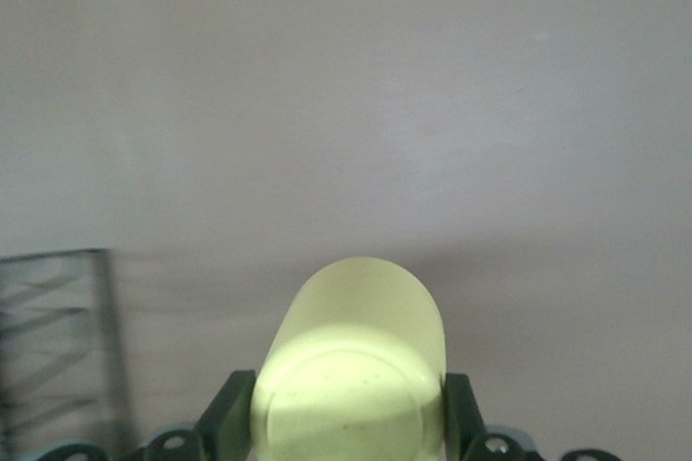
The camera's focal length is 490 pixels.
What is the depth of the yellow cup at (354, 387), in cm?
13.6
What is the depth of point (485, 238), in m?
0.425
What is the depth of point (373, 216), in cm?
43.4
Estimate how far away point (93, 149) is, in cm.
45.6
